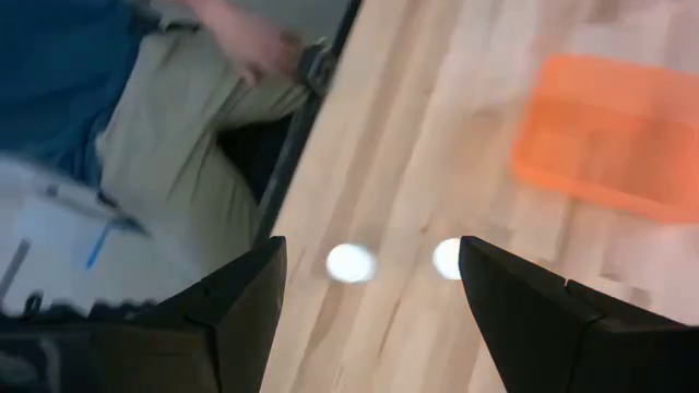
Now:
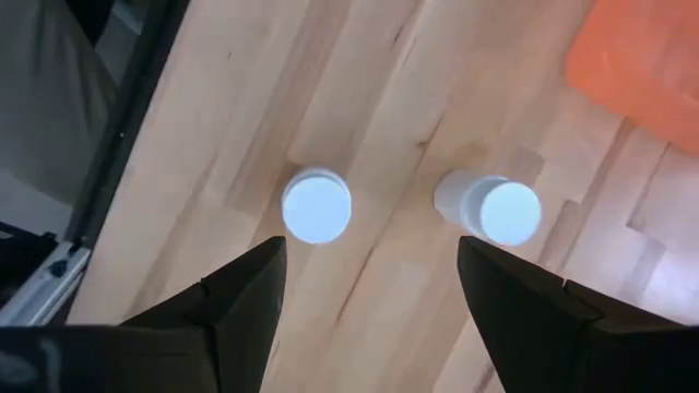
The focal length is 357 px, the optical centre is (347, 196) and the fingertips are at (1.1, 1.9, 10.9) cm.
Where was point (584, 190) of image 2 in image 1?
[553, 250]
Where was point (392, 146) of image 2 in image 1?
[405, 234]
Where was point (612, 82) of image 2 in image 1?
[547, 175]
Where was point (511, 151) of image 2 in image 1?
[487, 228]
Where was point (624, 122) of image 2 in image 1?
[570, 199]
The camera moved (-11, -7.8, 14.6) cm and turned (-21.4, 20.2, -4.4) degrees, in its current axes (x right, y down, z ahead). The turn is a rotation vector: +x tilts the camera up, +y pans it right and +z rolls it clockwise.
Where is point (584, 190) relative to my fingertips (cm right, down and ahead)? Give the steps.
Match in image 1: (553, 250)
Lens distortion: small
With the camera's turn undone = (553, 250) rotated by (21.4, -20.2, 4.4) degrees = (409, 125)
Disparity in x = 409 − 584 = -175 px
Pixels from centre = 409 − 347 = 62 px
Depth = (focal length × move right − pixels from centre × move ahead) / disparity = (357 × (-11) − 62 × 14.6) / (-175) = (-3927 − 905.2) / (-175) = -4832.2 / (-175) = 27.6 cm
Right of the camera ≈ 18.5 cm
Down from the camera ≈ -0.5 cm
From the fingertips = (right, down, depth) − fingertips = (18.5, -0.5, 27.6) − (1.1, 1.9, 10.9) = (17.4, -2.4, 16.7) cm
If I closed now, would that point be between the fingertips? no
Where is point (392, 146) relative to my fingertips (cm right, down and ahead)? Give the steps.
Match in image 1: (405, 234)
Lens distortion: small
With the camera's turn undone = (405, 234) rotated by (21.4, -20.2, 4.4) degrees = (278, 96)
Disparity in x = 278 − 392 = -114 px
Pixels from centre = 278 − 347 = -69 px
Depth = (focal length × move right − pixels from centre × move ahead) / disparity = (357 × (-11) − (-69) × 14.6) / (-114) = (-3927 − (-1007.4)) / (-114) = -2919.6 / (-114) = 25.6 cm
Right of the camera = (x − centre x) × depth / focal length = (392 − 347) × 25.6 / 357 = 3.2 cm
Down from the camera = (y − centre y) × depth / focal length = (146 − 196) × 25.6 / 357 = -3.6 cm
From the fingertips = (right, down, depth) − fingertips = (3.2, -3.6, 25.6) − (1.1, 1.9, 10.9) = (2.1, -5.5, 14.7) cm
If I closed now, would that point be between the fingertips? no
